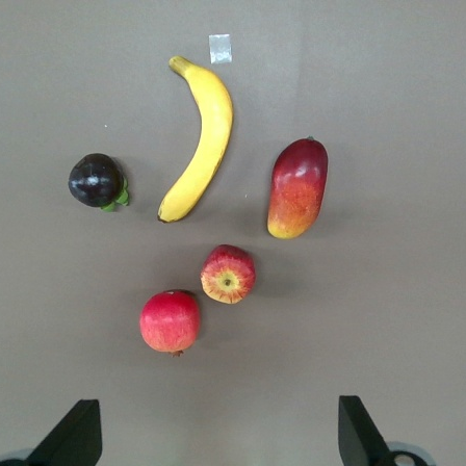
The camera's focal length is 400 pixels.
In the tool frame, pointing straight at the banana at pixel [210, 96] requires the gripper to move up.
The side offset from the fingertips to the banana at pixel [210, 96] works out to 31mm left.
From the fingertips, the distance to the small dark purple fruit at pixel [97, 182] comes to 362mm.
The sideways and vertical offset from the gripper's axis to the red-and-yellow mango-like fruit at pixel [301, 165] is 69mm right and 134mm up.
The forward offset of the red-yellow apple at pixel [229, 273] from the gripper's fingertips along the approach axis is 314mm.
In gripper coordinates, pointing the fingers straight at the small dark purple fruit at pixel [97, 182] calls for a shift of 161mm left and 117mm up.
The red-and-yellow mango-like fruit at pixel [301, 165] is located 330mm from the end effector's fingertips.
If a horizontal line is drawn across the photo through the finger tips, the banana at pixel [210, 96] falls above it.
